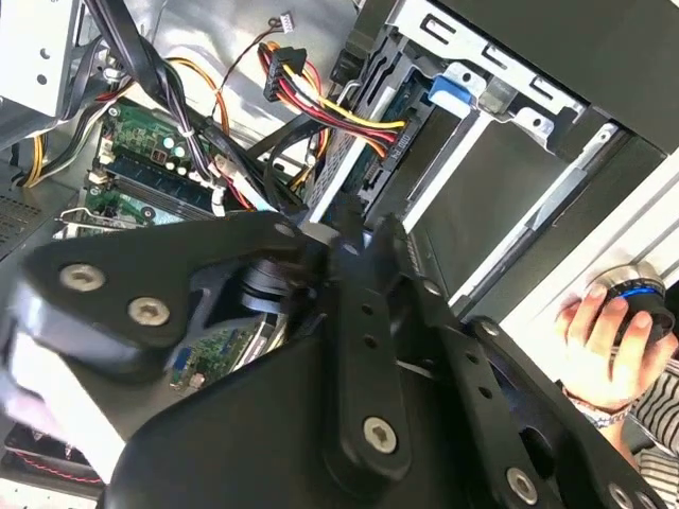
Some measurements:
How far is it from the surface at x=592, y=129 over to the round knob at x=637, y=298 (centimeters)? A rough figure will do. Tell me briefly.
30 cm or so.
In this picture, how far from the camera is the round knob at x=637, y=298 (centimeters)? A rough figure will do. Tell me briefly.
Close to 39 cm.
distance camera the surface at x=81, y=491
Measure in centimeters. A rough figure will do. Tell me briefly.
Its depth is about 31 cm.
For the log: distance between the surface at x=624, y=158 and the surface at x=338, y=28 (centimeters)? A rough figure will do. Tell me briefly.
approx 21 cm
I want to know how far the surface at x=301, y=293 is from the surface at x=341, y=117. Measure in centimeters. A rough figure will do. Tell me briefly.
I'd say 10 cm.
